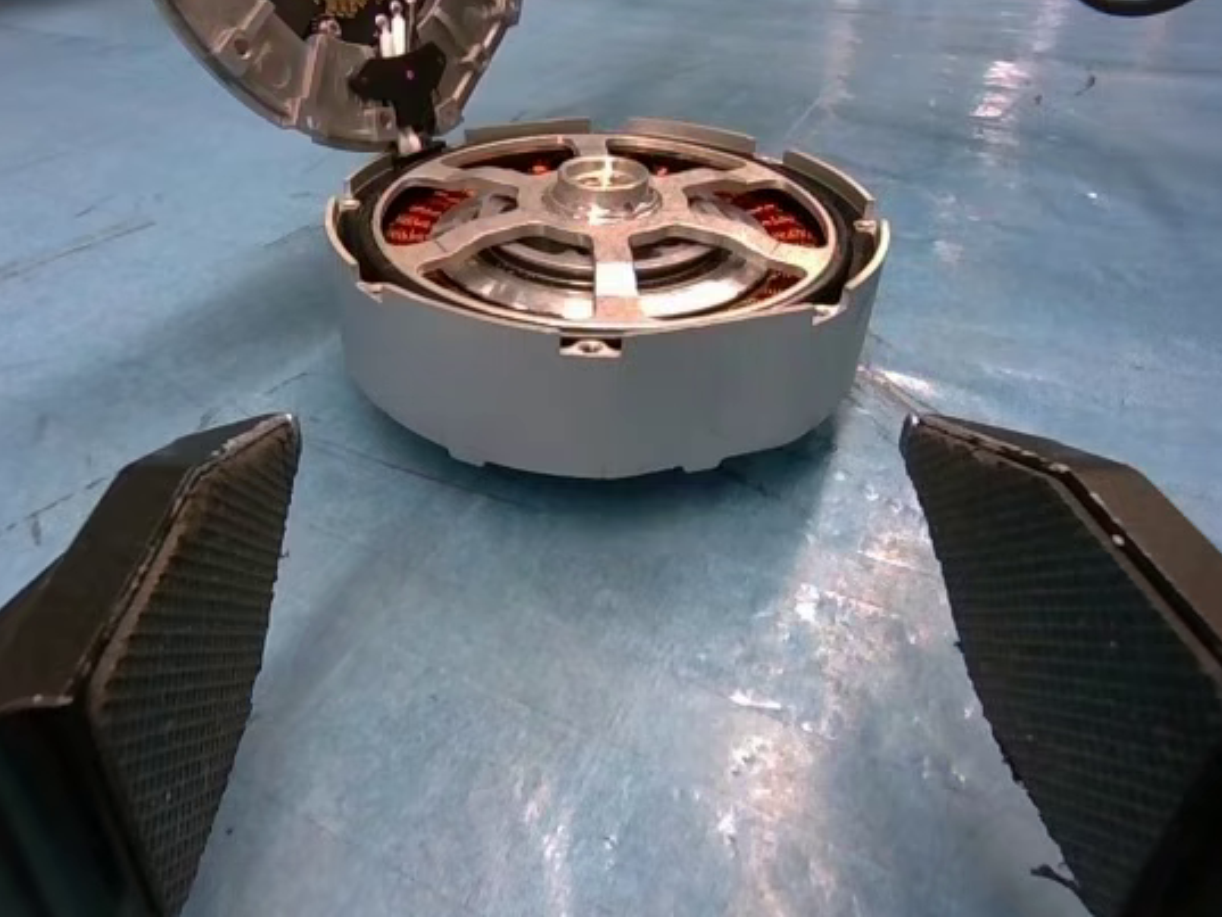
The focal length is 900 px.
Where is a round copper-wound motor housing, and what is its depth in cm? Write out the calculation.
Location: (576, 301)
Edges: (342, 299), (872, 299)
Size in pixels = 872 − 342 = 530 px
True size ≈ 7.9 cm
Distance = focal length × true size ÷ size in pixels = 900 × 7.9 ÷ 530 = 13.4 cm
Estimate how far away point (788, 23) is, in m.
0.40
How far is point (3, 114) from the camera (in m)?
0.31
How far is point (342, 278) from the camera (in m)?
0.14
